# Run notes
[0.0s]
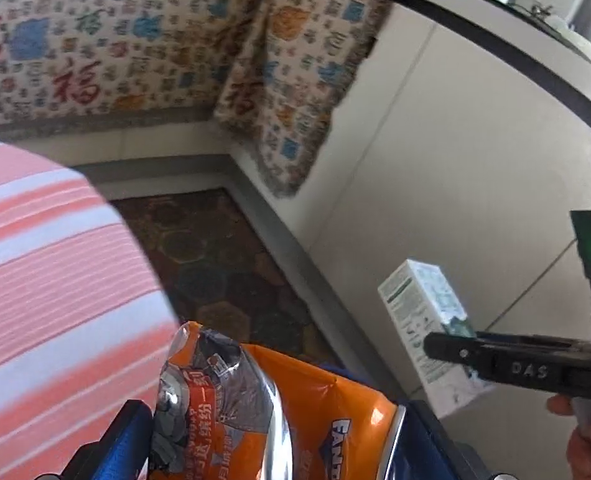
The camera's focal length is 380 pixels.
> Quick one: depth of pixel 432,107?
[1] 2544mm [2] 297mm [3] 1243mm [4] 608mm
4
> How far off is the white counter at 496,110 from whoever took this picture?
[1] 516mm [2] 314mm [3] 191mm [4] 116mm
1
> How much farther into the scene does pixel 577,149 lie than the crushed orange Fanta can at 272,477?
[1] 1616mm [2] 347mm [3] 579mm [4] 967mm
2
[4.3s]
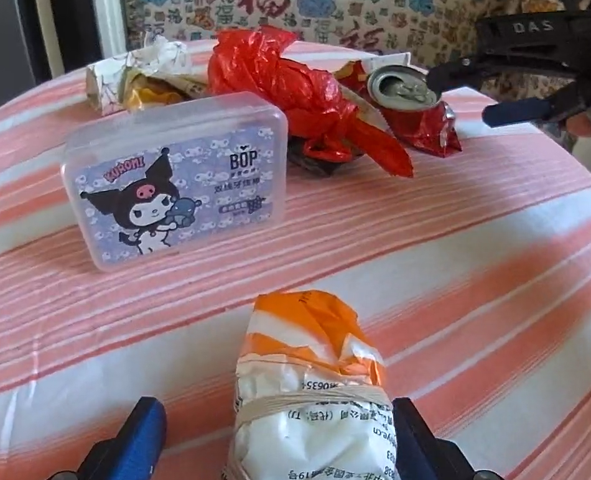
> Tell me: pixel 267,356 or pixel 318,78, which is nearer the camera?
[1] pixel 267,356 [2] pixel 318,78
1
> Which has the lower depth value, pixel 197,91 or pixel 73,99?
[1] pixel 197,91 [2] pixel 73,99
1
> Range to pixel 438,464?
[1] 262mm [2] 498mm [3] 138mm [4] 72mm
4
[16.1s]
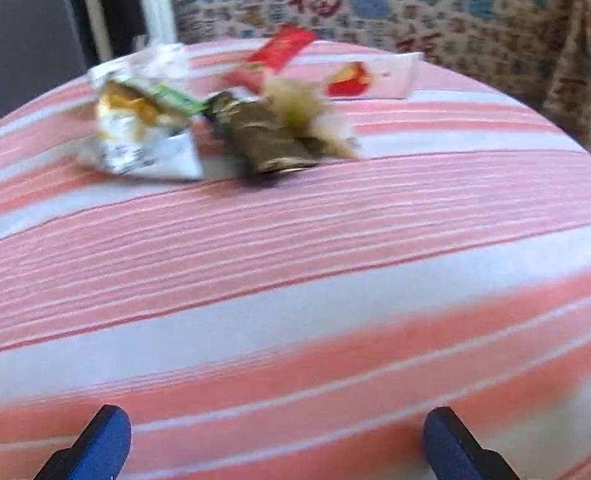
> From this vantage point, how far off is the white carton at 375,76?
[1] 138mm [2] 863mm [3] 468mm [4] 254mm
4
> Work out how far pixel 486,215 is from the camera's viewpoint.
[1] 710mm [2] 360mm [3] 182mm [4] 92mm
3
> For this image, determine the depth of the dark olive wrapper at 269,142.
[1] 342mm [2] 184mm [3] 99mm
2
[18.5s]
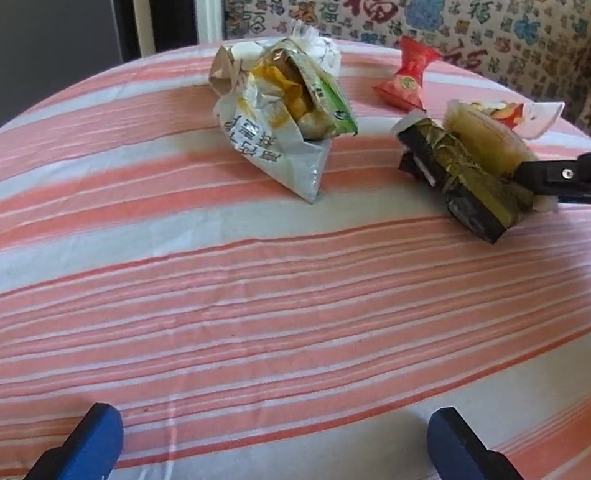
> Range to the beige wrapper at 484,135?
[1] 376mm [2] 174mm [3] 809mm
2
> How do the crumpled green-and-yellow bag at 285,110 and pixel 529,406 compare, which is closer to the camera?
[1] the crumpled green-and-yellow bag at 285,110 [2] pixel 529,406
2
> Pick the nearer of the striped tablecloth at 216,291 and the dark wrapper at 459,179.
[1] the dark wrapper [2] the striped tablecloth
2
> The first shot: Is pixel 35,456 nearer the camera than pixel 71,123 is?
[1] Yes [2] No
1
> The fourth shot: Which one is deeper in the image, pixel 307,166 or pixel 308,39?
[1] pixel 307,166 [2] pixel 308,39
2
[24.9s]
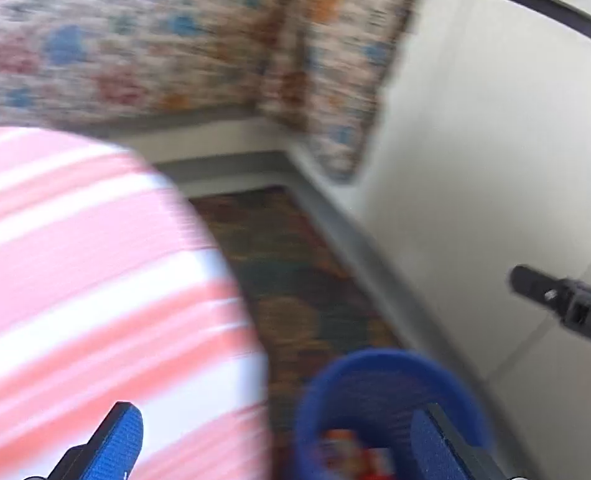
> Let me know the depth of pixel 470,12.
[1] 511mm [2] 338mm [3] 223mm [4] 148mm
1
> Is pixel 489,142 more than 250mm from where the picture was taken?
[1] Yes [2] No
1
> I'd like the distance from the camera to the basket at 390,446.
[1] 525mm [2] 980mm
1
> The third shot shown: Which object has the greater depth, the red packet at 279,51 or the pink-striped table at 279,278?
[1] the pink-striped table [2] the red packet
2
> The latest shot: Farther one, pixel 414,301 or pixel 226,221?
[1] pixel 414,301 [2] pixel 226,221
2
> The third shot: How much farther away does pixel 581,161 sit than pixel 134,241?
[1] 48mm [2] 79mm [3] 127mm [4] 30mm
2
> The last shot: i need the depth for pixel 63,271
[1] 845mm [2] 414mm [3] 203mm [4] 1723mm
3
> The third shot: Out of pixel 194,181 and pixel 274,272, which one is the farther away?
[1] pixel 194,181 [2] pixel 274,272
1
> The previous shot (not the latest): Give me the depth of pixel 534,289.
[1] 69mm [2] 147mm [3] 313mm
2
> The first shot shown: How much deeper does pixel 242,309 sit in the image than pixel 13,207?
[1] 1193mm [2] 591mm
2
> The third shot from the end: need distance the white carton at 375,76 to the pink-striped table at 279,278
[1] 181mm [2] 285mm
1
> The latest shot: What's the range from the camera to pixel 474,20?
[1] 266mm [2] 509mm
2
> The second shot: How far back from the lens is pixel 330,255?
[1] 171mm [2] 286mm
1
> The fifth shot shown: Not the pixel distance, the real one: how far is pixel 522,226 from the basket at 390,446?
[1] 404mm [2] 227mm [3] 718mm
1
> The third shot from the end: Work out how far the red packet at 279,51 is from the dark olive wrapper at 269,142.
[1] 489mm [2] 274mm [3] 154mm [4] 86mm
3
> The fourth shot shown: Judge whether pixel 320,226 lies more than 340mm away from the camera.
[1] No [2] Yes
1
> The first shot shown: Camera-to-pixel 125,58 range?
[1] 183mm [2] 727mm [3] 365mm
2
